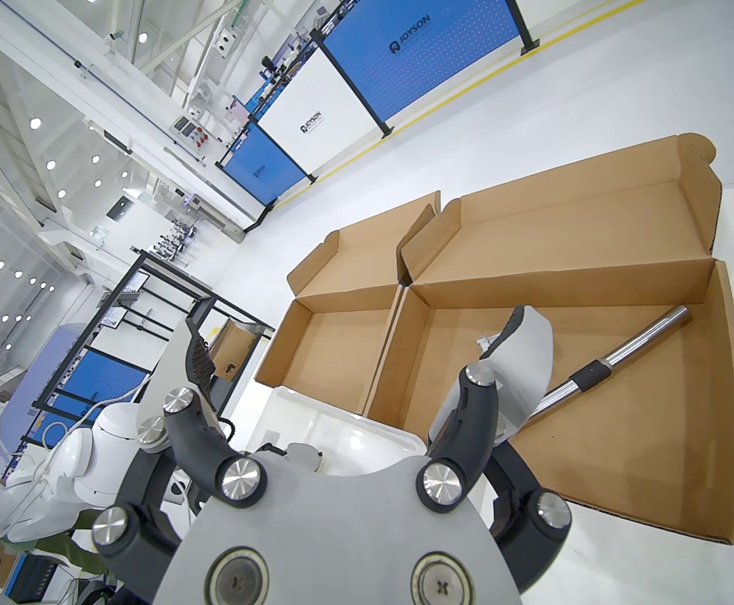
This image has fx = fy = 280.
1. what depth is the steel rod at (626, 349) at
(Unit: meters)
~0.252 meters.
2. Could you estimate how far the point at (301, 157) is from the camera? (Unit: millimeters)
~3615 millimeters.
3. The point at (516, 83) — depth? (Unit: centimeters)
~186.0 centimeters.
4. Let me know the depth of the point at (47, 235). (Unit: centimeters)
~393.6 centimeters.
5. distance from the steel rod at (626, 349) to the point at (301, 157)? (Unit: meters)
~3.959 meters.
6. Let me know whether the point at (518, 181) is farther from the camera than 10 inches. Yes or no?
Yes.
